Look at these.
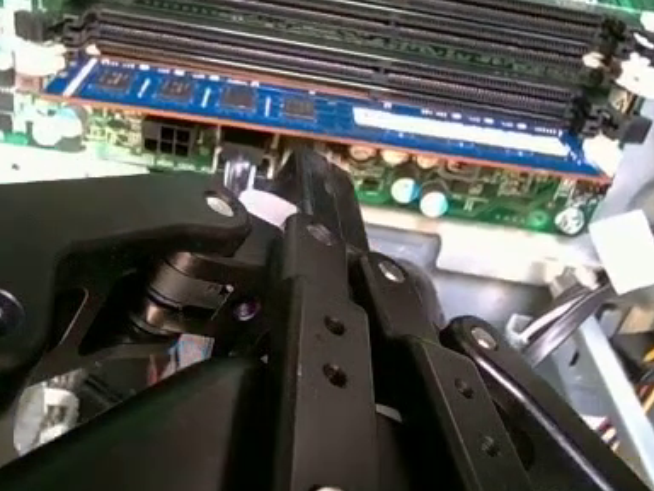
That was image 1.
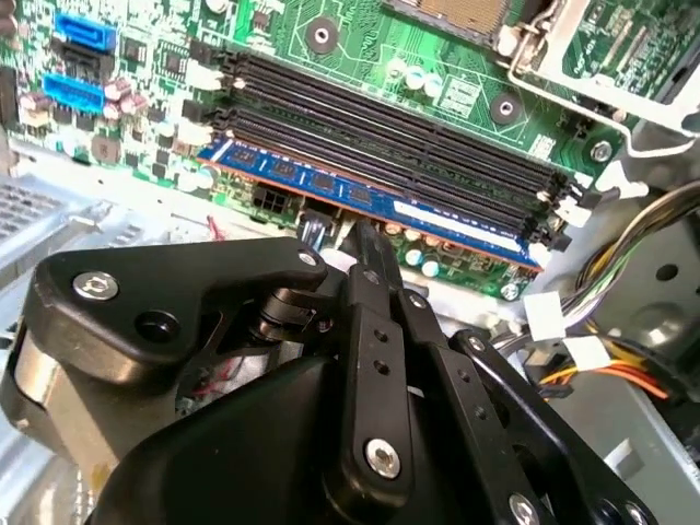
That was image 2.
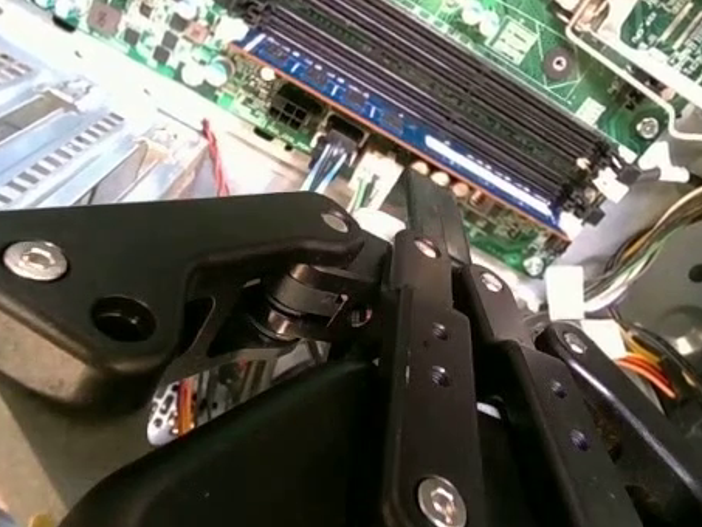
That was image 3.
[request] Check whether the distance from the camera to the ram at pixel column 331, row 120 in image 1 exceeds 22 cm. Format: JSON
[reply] {"answer": false}
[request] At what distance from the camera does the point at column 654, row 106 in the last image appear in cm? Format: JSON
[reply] {"answer_cm": 21.9}
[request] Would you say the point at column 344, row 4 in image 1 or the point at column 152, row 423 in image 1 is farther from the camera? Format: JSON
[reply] {"answer": "point at column 344, row 4 in image 1"}
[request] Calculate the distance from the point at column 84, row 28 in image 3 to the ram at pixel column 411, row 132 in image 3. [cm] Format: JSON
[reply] {"answer_cm": 12.7}
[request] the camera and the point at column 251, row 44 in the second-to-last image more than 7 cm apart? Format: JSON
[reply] {"answer": true}
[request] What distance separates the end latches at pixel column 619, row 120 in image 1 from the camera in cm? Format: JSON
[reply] {"answer_cm": 17.1}
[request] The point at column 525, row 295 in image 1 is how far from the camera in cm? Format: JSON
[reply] {"answer_cm": 24.0}
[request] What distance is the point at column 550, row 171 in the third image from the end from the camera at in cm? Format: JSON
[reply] {"answer_cm": 16.2}
